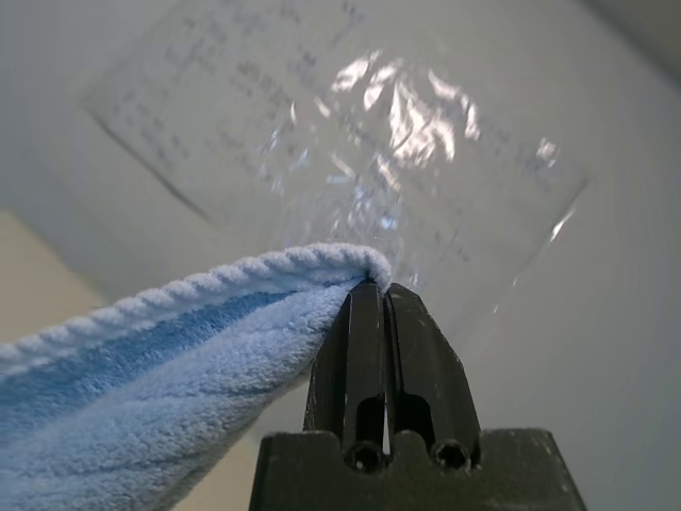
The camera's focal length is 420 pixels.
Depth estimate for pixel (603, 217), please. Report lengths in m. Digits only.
0.818
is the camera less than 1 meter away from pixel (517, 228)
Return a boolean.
True
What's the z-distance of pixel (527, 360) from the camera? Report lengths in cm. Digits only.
80.3
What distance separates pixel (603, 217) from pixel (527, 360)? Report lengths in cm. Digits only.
32.0
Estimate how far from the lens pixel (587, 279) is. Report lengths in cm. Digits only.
81.2
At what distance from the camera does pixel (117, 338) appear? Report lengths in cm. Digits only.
12.9
